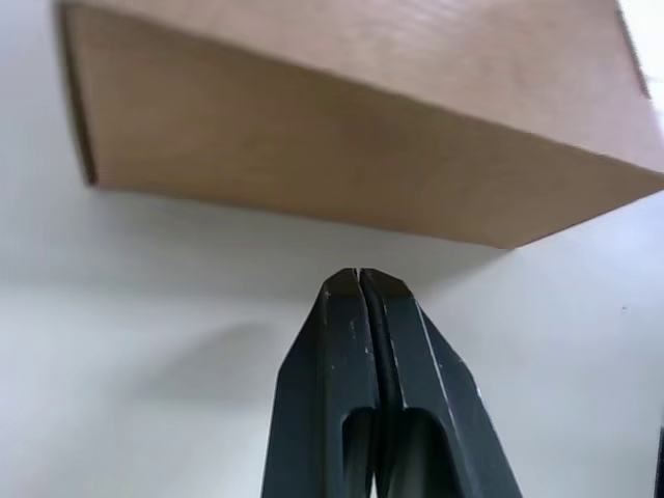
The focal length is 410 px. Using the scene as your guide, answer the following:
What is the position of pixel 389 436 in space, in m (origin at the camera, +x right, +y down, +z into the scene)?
(0.009, 0.028, 0.060)

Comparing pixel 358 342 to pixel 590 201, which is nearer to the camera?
pixel 358 342

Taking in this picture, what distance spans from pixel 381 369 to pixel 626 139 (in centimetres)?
9.4

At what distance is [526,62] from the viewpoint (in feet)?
0.314

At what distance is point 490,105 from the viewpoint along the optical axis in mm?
84

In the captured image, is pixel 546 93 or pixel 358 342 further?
pixel 546 93

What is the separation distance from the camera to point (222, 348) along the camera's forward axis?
10.3cm

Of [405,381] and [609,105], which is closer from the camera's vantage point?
[405,381]

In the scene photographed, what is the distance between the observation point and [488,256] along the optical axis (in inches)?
6.13

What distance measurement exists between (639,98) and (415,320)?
0.339ft

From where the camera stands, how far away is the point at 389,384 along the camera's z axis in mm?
60

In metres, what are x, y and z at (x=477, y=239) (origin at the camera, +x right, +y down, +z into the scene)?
(0.054, -0.004, 0.151)

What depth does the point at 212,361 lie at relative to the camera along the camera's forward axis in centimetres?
10.2

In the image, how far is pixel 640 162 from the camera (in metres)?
0.105

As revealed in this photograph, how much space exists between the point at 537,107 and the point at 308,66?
0.188ft

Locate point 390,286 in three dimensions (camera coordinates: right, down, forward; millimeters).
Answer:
(11, 7, 78)

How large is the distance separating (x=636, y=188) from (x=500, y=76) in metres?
0.061

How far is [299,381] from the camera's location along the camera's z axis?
62mm

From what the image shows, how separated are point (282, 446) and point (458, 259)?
111mm

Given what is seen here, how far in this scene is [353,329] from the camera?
68 mm
